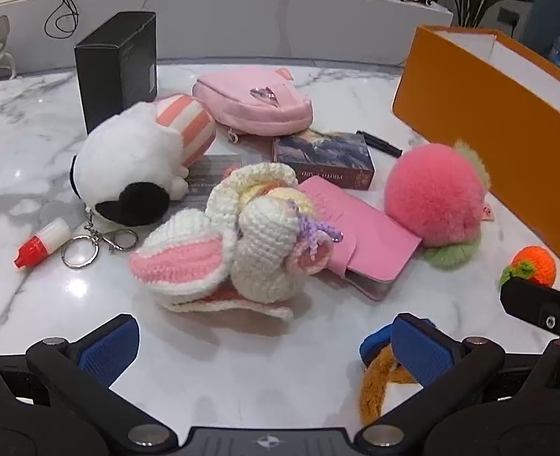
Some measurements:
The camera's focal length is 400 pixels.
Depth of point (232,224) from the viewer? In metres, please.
about 0.211 metres
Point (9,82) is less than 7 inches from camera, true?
no
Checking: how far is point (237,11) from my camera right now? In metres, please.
about 1.305 metres
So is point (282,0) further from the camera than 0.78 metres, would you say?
yes
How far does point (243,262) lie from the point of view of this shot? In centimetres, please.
about 20.5 centimetres
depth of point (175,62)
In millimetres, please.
about 1360 millimetres
